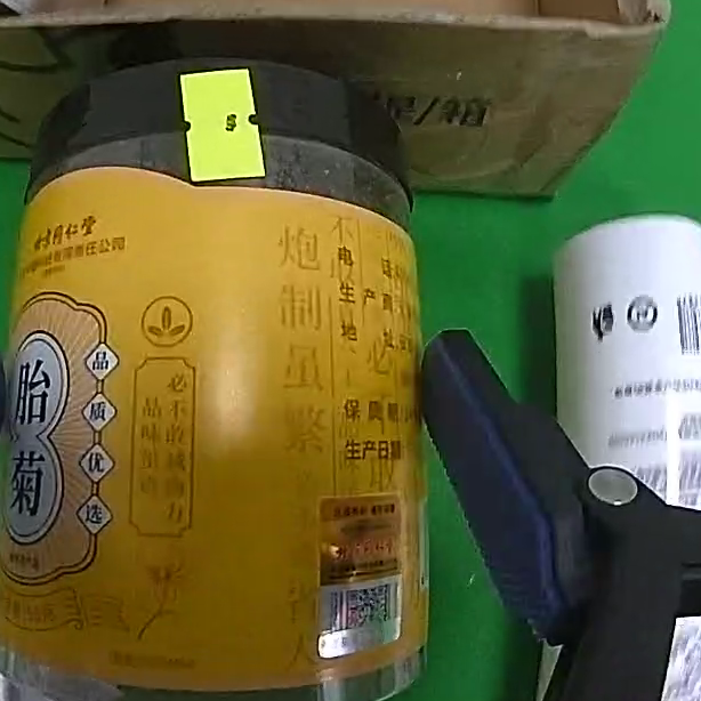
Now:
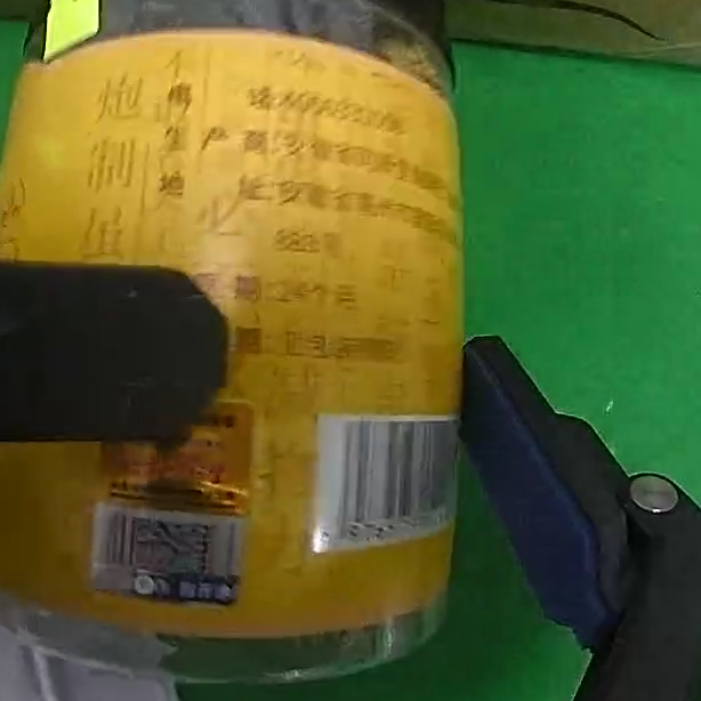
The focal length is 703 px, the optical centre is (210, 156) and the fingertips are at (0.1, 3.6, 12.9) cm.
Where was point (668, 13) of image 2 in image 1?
[437, 153]
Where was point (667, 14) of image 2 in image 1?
[436, 154]
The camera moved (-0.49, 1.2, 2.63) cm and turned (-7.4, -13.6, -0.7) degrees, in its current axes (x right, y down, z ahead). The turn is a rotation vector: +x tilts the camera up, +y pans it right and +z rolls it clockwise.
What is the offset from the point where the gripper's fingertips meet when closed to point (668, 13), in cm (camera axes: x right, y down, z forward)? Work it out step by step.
Same point in image 1: (437, 153)
Lens distortion: too large to triangulate
Estimated depth ≈ 14.4 cm
Right of the camera ≈ 11.3 cm
Down from the camera ≈ -3.6 cm
From the fingertips = (right, down, depth) - fingertips = (11.3, -3.6, 14.4) - (0.1, 3.6, 12.9) = (11.2, -7.2, 1.5) cm
Would the fingertips close on that exact spot? no
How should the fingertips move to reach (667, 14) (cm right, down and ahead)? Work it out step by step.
Same point in image 1: (436, 154)
Lens distortion: too large to triangulate
Estimated depth ≈ 14.4 cm
Right of the camera ≈ 11.3 cm
Down from the camera ≈ -3.5 cm
From the fingertips = (right, down, depth) - fingertips = (11.3, -3.5, 14.4) - (0.1, 3.6, 12.9) = (11.2, -7.1, 1.5) cm
Would the fingertips close on that exact spot? no
